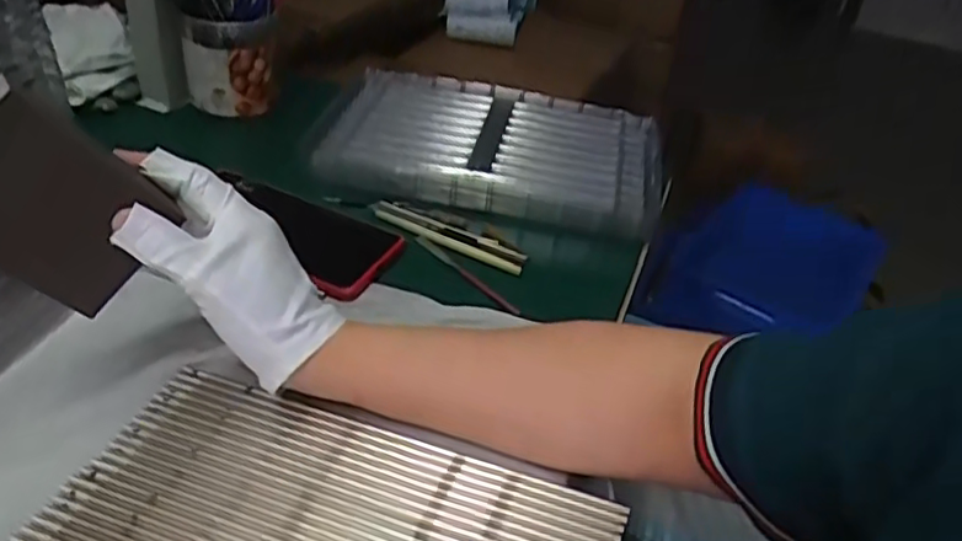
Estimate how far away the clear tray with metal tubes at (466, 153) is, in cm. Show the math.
Edge pixels: (325, 124), (662, 187)
Actual size ≈ 30.5 cm
Size in the image = sqrt((662 - 325)^2 + (187 - 124)^2) = 343 px
Focal length ≈ 760 px
Depth = focal length * actual size / size in the image = 760 * 30.5 / 343 = 67.6 cm
